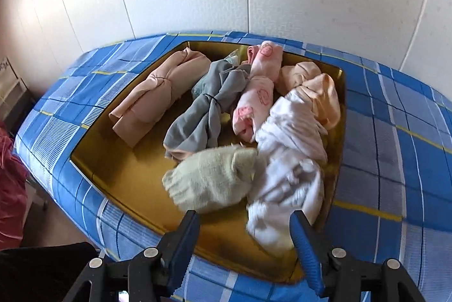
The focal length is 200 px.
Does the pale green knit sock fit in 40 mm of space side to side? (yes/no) No
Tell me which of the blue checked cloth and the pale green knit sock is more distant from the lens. My answer is the blue checked cloth.
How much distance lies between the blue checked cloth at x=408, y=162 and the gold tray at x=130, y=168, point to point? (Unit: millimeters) Approximately 389 mm.
